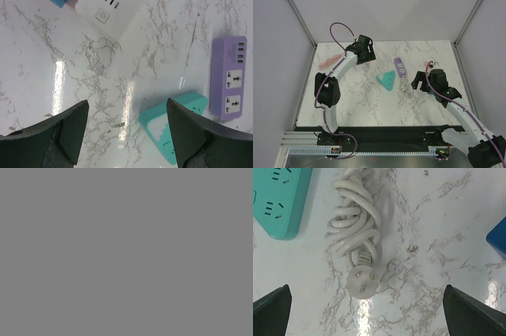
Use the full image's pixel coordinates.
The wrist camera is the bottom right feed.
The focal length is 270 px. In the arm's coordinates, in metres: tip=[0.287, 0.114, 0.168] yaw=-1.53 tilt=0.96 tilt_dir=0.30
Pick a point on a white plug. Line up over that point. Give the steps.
White plug: at (360, 281)
Where the gripper would land: (415, 280)
Error right in the picture ~ -0.048 m
Error up in the picture ~ 0.001 m
Picture right, in the arm's axes = (cos(yaw), sin(yaw)) = (cos(-1.53), sin(-1.53)) = (0.041, -0.999)
Picture up, in the arm's axes = (-sin(yaw), cos(yaw)) = (0.999, 0.041)
Move = error right * picture right + error up * picture up = -0.048 * (0.041, -0.999) + 0.001 * (0.999, 0.041) = (-0.001, 0.048) m
Goal = tip + move = (0.287, 0.114) + (-0.001, 0.048) = (0.286, 0.162) m
Length of the move = sqrt((-0.001)**2 + 0.048**2) = 0.048 m
Lined up already (within 0.02 m)? 0.048 >= 0.02, so no
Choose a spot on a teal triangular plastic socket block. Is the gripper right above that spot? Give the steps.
Teal triangular plastic socket block: at (270, 172)
Where the gripper would land: (415, 280)
Error right in the picture ~ -0.159 m
Error up in the picture ~ 0.127 m
Picture right, in the arm's axes = (cos(yaw), sin(yaw)) = (cos(-1.53), sin(-1.53)) = (0.041, -0.999)
Picture up, in the arm's axes = (-sin(yaw), cos(yaw)) = (0.999, 0.041)
Move = error right * picture right + error up * picture up = -0.159 * (0.041, -0.999) + 0.127 * (0.999, 0.041) = (0.120, 0.164) m
Goal = tip + move = (0.287, 0.114) + (0.120, 0.164) = (0.407, 0.278) m
Length of the move = sqrt(0.120**2 + 0.164**2) = 0.203 m
Lined up (within 0.02 m)? 0.203 >= 0.02, so no
